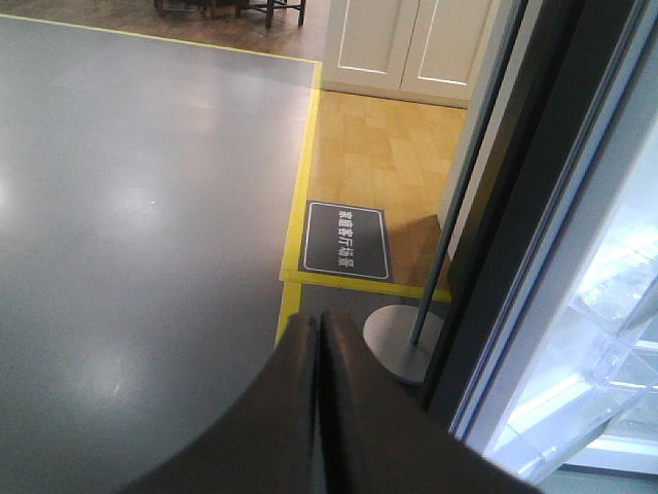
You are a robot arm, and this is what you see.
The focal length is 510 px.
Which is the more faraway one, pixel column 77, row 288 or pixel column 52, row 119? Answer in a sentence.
Between pixel column 77, row 288 and pixel column 52, row 119, the object deeper in the scene is pixel column 52, row 119.

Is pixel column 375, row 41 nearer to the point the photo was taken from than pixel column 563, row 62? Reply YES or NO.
NO

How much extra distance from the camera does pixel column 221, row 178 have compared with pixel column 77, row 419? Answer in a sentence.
From the viewpoint, pixel column 221, row 178 is farther than pixel column 77, row 419 by approximately 96 centimetres.

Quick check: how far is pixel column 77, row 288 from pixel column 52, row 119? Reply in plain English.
Straight-line distance, pixel column 77, row 288 to pixel column 52, row 119: 125 centimetres.

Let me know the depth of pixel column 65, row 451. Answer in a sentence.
From where the picture was taken, pixel column 65, row 451 is about 104 centimetres away.

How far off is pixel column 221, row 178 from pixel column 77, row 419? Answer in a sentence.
Pixel column 77, row 419 and pixel column 221, row 178 sit about 114 centimetres from each other.

